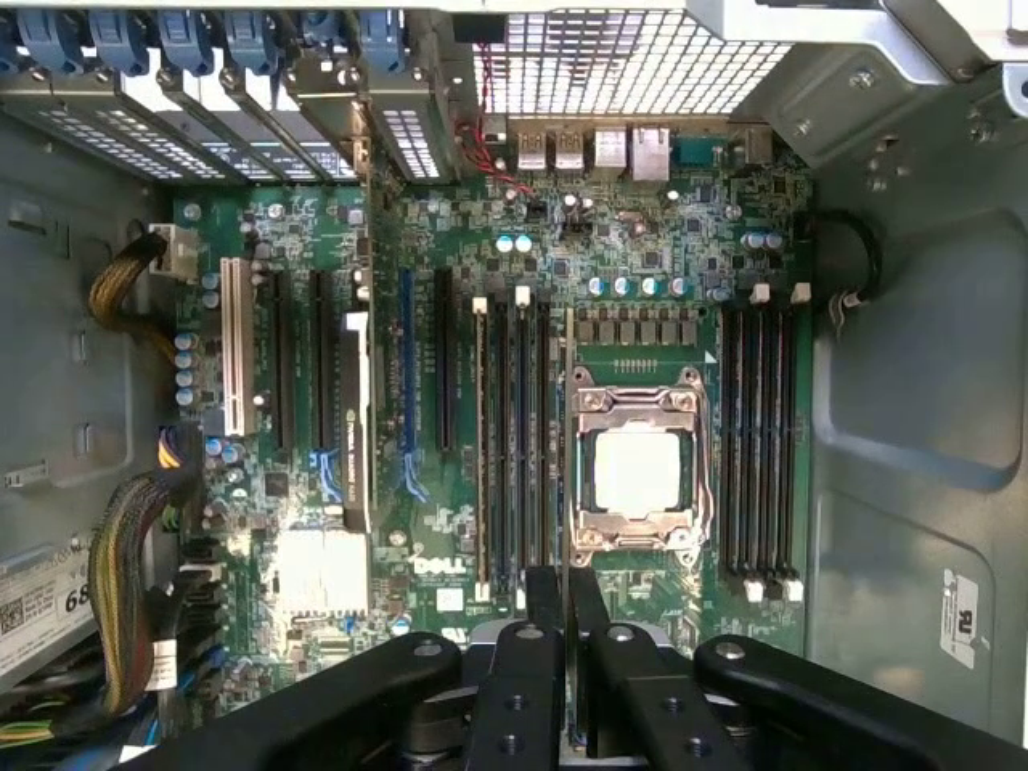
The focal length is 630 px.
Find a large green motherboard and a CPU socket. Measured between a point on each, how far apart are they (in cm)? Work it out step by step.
Large green motherboard: at (508, 301), depth ≈ 31.1 cm
CPU socket: at (644, 497), depth ≈ 31.8 cm
Difference in the image plane ≈ 11.9 cm
Depth difference = 31.8 - 31.1 = 0.7 cm
Straight-line distance = √(difference in the image plane² + depth difference²) = √(11.9² + 0.7²) = 11.9 cm
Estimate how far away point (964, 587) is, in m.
0.217
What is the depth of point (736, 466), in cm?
32.3
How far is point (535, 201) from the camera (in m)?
0.300
